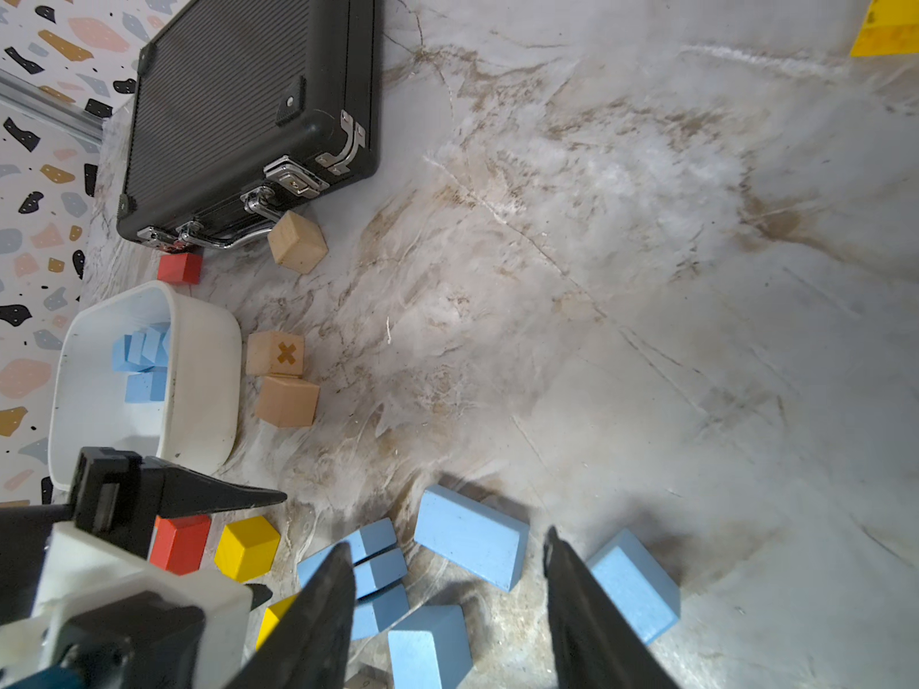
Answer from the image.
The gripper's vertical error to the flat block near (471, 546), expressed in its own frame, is 9.3 cm down.
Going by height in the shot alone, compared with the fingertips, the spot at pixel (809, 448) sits higher.
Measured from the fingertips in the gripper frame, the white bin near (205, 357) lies 20.1 cm left, 6.3 cm down and 21.1 cm forward.
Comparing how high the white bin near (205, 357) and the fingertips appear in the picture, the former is higher.
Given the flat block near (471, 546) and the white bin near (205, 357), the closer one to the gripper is the flat block.
